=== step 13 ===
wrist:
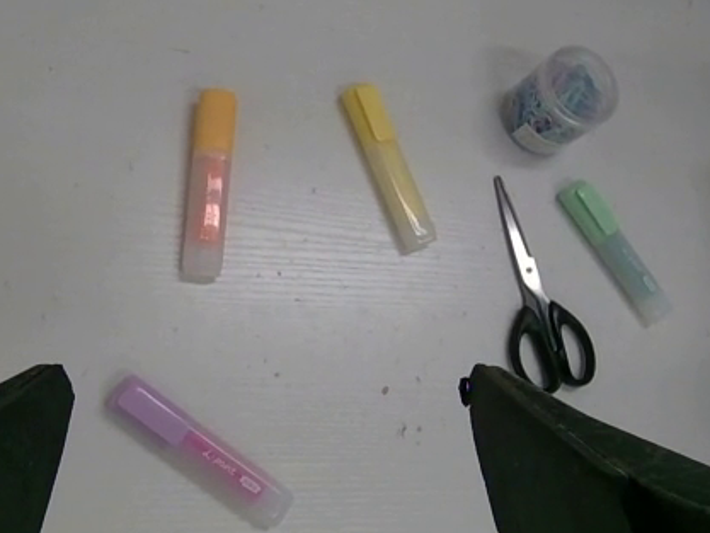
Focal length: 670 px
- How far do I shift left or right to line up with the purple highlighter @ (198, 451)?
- Left: 4.7 cm
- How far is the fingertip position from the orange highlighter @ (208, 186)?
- 26.7 cm
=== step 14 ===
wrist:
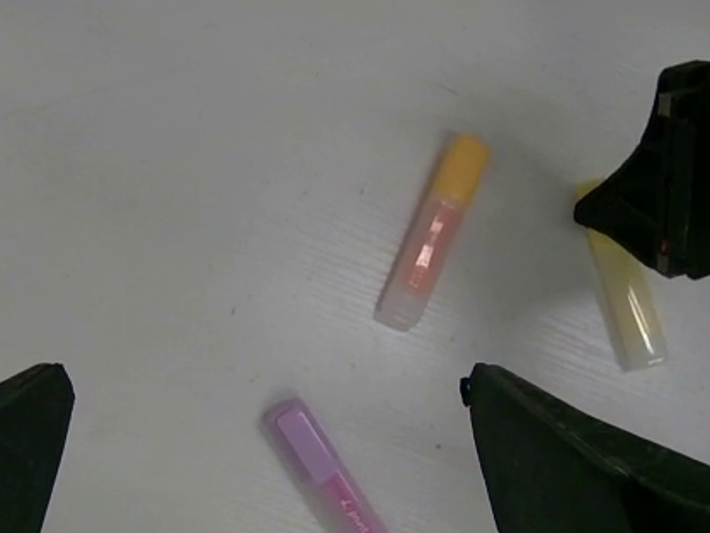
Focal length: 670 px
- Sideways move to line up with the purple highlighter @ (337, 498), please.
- Right: 2.9 cm
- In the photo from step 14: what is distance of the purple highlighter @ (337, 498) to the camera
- 34.7 cm
